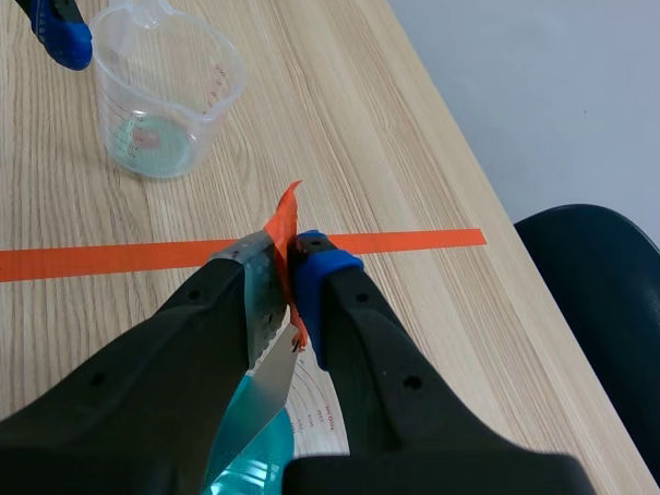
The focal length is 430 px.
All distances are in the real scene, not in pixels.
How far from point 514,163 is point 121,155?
948 millimetres

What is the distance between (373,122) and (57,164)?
1.030 feet

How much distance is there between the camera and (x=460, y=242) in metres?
0.443

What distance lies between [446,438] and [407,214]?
37.9 cm

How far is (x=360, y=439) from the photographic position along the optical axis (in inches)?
3.06

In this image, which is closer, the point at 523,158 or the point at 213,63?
the point at 213,63

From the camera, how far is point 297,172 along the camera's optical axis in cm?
38.6

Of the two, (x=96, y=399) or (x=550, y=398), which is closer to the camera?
(x=96, y=399)

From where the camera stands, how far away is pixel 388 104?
1.683 ft

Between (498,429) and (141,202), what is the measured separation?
327 millimetres

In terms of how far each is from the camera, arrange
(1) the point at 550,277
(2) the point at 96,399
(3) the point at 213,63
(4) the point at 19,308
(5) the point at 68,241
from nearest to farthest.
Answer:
1. (2) the point at 96,399
2. (4) the point at 19,308
3. (5) the point at 68,241
4. (3) the point at 213,63
5. (1) the point at 550,277

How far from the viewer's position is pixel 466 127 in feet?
3.237

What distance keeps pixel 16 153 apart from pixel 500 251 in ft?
1.449

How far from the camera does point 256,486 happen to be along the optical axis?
232mm

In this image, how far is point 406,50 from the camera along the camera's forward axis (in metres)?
0.604

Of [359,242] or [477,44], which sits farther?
[477,44]

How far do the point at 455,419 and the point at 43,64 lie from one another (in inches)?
15.24

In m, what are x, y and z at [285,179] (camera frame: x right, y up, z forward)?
(-0.039, 0.060, 0.376)

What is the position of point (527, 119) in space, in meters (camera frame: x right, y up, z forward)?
(0.436, 0.283, 0.931)

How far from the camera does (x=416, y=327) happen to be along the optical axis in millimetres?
359

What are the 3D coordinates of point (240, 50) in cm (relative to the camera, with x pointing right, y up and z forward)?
(-9.2, 20.3, 43.5)

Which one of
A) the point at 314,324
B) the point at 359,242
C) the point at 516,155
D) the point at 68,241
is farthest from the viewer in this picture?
the point at 516,155

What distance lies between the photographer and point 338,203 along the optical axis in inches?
15.39
